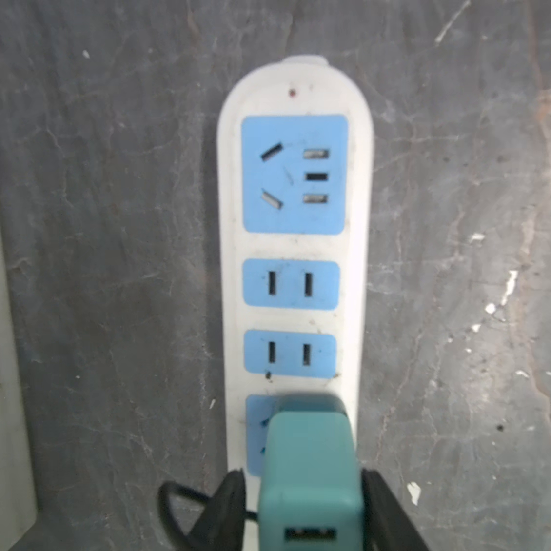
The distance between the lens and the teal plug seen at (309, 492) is 3.1 inches.
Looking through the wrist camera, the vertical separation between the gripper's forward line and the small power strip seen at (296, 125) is 3.4 inches up.
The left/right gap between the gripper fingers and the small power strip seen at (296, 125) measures 0.1 inches to the left.
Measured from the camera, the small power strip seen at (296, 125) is 4.0 inches away.
